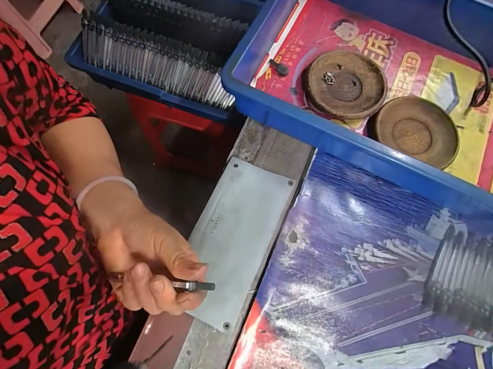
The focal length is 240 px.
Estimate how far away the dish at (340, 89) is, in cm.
35.7
